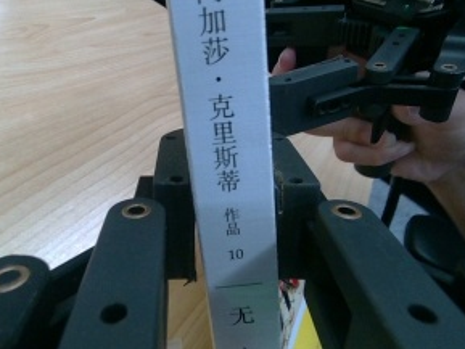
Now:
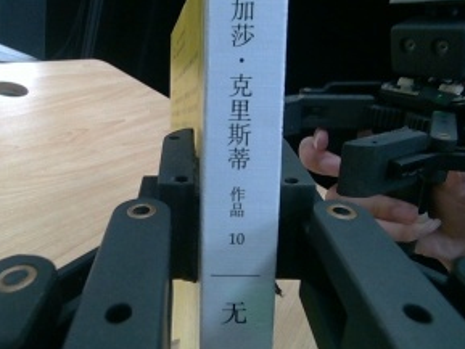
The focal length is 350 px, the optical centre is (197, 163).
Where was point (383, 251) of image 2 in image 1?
on the gripper
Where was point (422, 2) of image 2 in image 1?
moved
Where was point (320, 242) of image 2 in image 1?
on the gripper
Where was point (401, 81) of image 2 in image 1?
moved
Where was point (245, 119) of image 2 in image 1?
moved
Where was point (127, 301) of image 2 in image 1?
on the gripper
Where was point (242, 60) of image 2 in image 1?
moved
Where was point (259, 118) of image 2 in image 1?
moved
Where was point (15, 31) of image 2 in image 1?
out of view
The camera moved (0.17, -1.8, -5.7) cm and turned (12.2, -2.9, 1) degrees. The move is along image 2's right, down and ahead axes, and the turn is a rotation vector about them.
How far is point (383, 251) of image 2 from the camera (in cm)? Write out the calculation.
In image 1: it moves with the camera, so can't triangulate
Depth ≈ 6.2 cm
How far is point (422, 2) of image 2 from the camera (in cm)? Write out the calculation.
In image 1: it moved, so can't triangulate
Depth ≈ 18.8 cm
